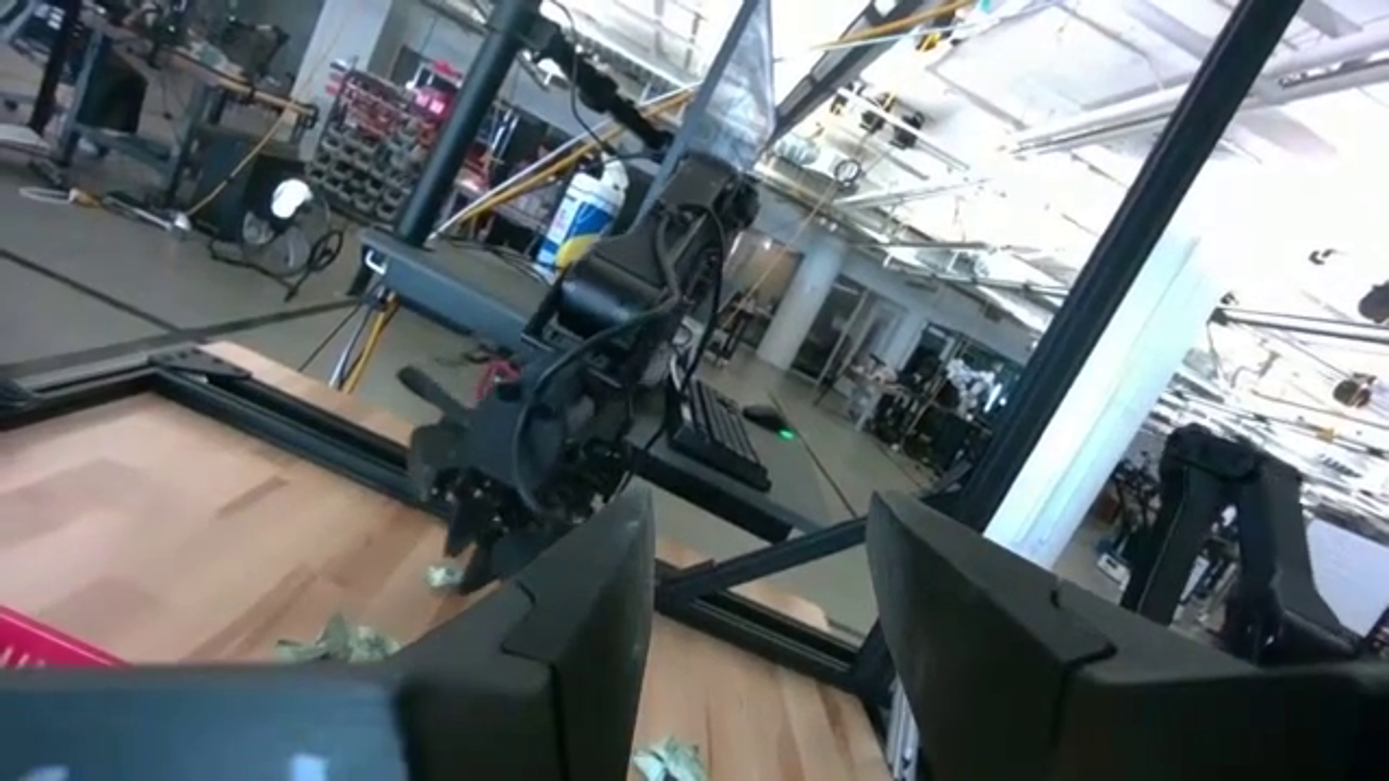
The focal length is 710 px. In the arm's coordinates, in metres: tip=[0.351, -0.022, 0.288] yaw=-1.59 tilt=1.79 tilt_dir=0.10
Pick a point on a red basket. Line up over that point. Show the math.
Red basket: pixel (35, 647)
Going straight down, the gripper lands: below the picture
Gap right in the picture: about -0.205 m
Gap up in the picture: about 0.170 m
Picture right, in the arm's axes = (cos(yaw), sin(yaw)) = (cos(-1.59), sin(-1.59)) = (-0.019, -1.000)
Picture up, in the arm's axes = (-sin(yaw), cos(yaw)) = (1.000, -0.019)
Move = gap right * picture right + gap up * picture up = -0.205 * (-0.019, -1.000) + 0.170 * (1.000, -0.019) = (0.174, 0.202) m
Goal = tip + move = (0.351, -0.022) + (0.174, 0.202) = (0.525, 0.180) m
Distance to move = sqrt(0.174^2 + 0.202^2) = 0.267 m
Lined up to begin with (within 0.02 m)? 0.267 >= 0.02, so no
